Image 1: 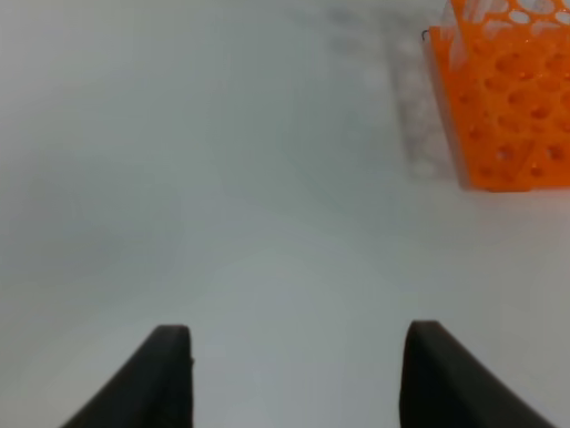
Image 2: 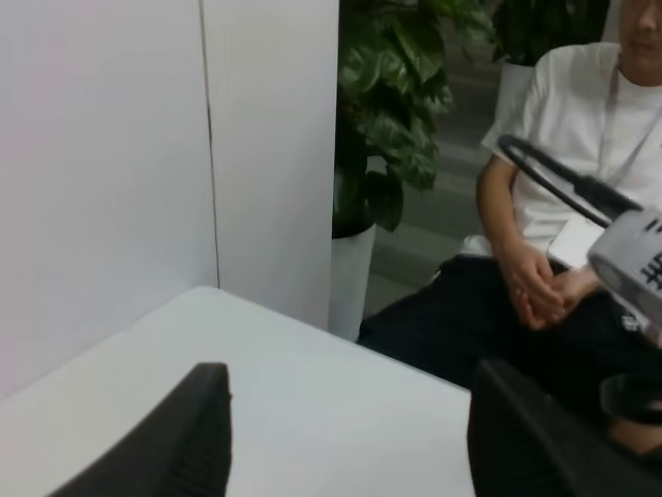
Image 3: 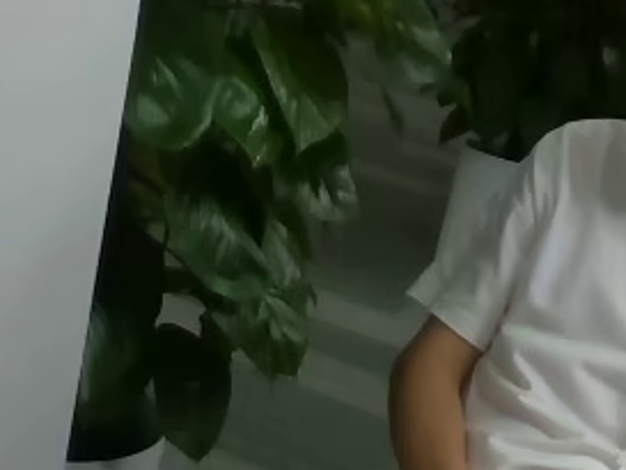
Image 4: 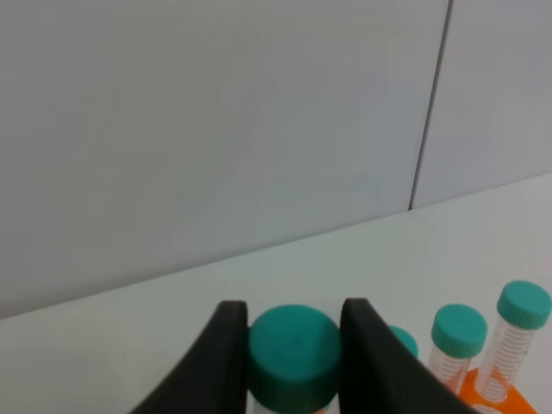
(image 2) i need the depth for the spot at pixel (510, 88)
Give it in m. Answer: 2.824
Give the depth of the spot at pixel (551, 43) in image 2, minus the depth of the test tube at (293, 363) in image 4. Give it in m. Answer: 2.495
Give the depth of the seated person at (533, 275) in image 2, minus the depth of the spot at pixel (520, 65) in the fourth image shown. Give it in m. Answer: 0.560
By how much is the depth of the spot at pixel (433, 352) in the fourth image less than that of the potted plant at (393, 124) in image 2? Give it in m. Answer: 1.100
